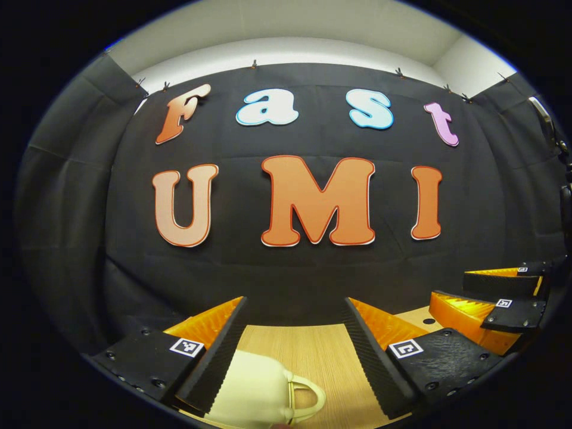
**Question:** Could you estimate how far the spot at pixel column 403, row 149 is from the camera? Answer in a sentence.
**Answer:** From the lens, the spot at pixel column 403, row 149 is about 0.626 metres away.

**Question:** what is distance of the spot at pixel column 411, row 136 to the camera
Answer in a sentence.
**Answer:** The range from the camera to the spot at pixel column 411, row 136 is 0.622 metres.

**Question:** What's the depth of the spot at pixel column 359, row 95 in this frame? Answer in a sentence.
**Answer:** The range from the camera to the spot at pixel column 359, row 95 is 0.607 metres.

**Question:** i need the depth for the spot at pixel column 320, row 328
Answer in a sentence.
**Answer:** The depth of the spot at pixel column 320, row 328 is 0.668 metres.

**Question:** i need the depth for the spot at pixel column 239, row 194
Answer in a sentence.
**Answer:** The distance from the camera to the spot at pixel column 239, row 194 comes out to 0.620 metres.

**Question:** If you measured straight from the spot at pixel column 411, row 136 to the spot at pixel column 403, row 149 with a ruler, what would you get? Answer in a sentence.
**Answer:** The spot at pixel column 403, row 149 lies at a distance from the spot at pixel column 411, row 136 of about 0.102 metres.

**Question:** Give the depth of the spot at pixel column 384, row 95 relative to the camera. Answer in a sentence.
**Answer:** The scene depth at the spot at pixel column 384, row 95 is 0.610 metres.

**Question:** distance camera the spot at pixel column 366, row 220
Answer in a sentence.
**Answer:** The camera sees the spot at pixel column 366, row 220 at a depth of 0.631 metres.

